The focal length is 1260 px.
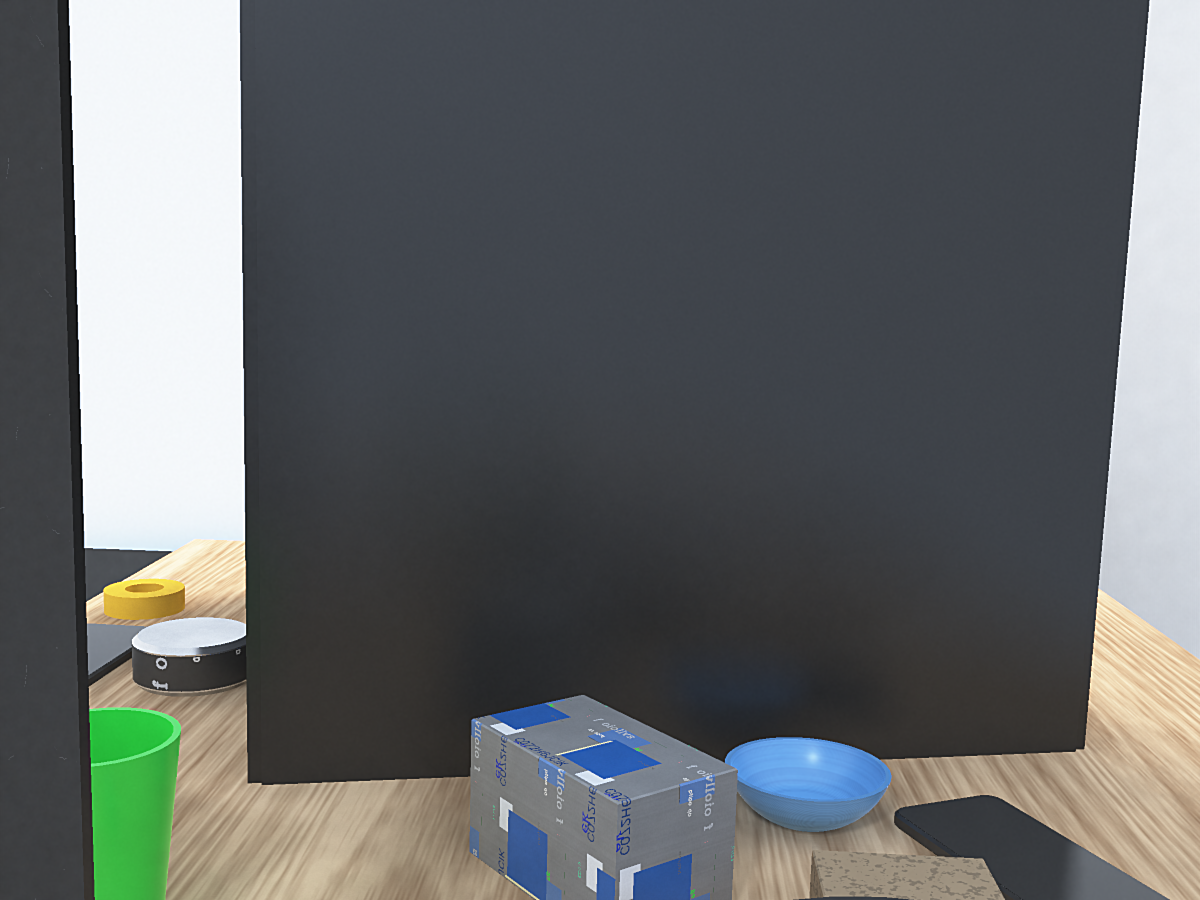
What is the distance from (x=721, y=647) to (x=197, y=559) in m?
0.70

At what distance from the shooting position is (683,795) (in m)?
0.57

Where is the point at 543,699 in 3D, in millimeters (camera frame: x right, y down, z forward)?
(-34, 149, 752)

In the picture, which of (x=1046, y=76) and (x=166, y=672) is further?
(x=166, y=672)

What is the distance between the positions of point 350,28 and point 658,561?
348 mm

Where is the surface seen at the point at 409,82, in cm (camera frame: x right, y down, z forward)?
(-10.4, -20.1, 68.8)

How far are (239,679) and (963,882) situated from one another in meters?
0.54

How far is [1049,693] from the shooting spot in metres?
0.81

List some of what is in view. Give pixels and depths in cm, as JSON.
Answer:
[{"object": "box", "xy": [599, 806], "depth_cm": 55.7}, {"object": "can", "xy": [190, 657], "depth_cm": 86.7}]

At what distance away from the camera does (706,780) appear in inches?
22.70

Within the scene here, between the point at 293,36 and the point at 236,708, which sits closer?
the point at 293,36

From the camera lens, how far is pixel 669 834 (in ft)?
1.86

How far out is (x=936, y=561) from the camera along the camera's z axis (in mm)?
784

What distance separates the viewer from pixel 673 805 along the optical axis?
0.57 m

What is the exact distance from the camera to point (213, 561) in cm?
126.9

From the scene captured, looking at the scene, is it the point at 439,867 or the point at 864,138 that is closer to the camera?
the point at 439,867

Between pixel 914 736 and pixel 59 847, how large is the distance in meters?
0.56

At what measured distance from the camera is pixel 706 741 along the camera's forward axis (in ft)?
2.54
